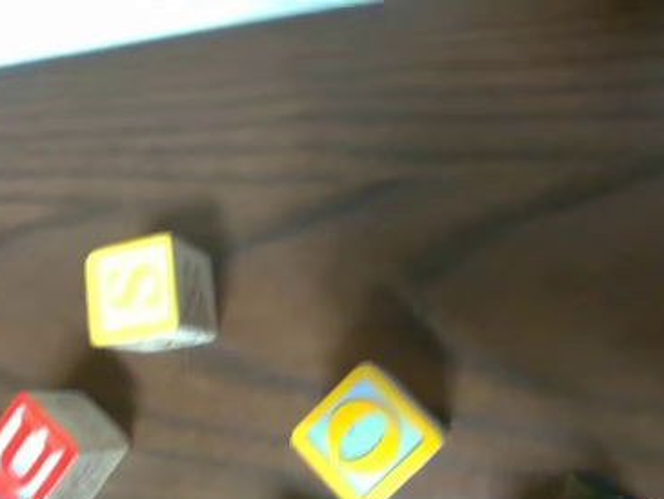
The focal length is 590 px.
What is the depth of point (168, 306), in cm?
17.5
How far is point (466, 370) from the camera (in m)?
0.18
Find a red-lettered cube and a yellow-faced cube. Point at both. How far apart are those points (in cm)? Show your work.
Red-lettered cube: pixel (51, 452), depth ~ 18.1 cm
Yellow-faced cube: pixel (366, 437), depth ~ 15.3 cm
Gap across the image ~ 9.4 cm
Depth gap = 18.1 - 15.3 = 2.8 cm
Distance = sqrt(gap across the image**2 + depth gap**2) = sqrt(9.4**2 + 2.8**2) = 9.8 cm
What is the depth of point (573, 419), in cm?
16.7
